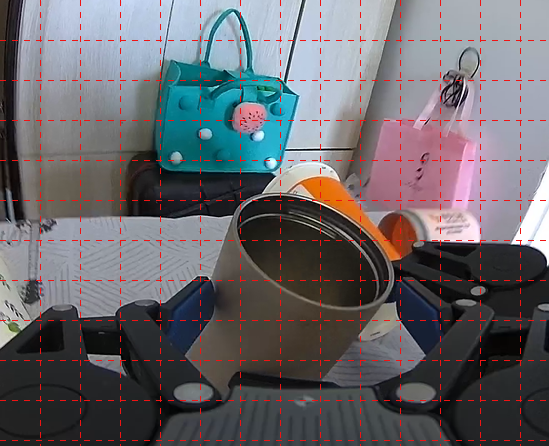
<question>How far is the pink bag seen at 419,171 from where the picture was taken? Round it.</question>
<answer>approximately 0.95 meters</answer>
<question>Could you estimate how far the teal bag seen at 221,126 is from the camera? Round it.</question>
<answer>approximately 0.75 meters</answer>
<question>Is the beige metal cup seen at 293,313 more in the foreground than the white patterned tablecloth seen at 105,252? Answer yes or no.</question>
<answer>yes</answer>
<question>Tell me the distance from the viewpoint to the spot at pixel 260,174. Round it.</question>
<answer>approximately 0.88 meters</answer>
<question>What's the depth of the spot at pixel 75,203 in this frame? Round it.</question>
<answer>approximately 0.86 meters</answer>
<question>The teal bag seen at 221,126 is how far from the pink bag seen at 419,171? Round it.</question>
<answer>approximately 0.54 meters</answer>
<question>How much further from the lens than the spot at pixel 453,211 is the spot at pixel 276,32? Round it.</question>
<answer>approximately 0.54 meters</answer>
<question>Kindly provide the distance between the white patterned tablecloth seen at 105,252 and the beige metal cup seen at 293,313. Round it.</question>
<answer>approximately 0.20 meters</answer>
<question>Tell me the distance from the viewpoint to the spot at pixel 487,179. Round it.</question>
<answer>approximately 0.83 meters</answer>
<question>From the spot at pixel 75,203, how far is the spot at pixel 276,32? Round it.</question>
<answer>approximately 0.67 meters</answer>
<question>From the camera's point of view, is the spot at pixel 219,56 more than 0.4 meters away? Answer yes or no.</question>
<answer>yes</answer>
